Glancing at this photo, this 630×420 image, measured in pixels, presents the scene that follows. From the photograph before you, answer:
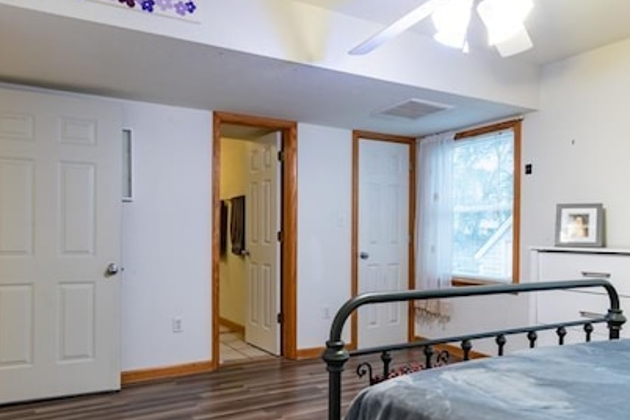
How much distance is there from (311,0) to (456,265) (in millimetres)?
2816

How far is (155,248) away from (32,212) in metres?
0.92

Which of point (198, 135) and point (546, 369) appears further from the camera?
point (198, 135)

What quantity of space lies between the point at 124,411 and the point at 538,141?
367cm

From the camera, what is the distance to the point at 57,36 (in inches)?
89.7

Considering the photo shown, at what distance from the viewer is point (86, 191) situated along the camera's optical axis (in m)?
3.06

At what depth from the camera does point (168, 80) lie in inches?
118

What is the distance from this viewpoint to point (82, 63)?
2641 mm

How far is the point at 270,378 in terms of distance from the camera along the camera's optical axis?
3.47m

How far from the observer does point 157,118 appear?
3556 mm

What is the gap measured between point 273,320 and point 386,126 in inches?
82.4

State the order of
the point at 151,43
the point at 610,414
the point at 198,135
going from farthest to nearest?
the point at 198,135 > the point at 151,43 > the point at 610,414

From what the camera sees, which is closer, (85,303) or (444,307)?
(85,303)

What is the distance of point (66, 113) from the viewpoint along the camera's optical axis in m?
3.01

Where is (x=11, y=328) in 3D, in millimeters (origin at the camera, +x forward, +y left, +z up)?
(2768, 1977, -769)

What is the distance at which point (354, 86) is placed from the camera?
3.19 m

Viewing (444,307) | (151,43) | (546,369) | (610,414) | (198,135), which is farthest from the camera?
(444,307)

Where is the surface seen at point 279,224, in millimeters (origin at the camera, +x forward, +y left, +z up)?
(4214, 339, -144)

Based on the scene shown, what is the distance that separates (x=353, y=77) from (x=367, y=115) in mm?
1011

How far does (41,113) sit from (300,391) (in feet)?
8.50

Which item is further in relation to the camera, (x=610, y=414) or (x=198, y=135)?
(x=198, y=135)

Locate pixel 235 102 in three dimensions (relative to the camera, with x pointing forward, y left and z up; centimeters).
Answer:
(355, 62, 82)

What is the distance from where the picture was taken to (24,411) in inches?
104
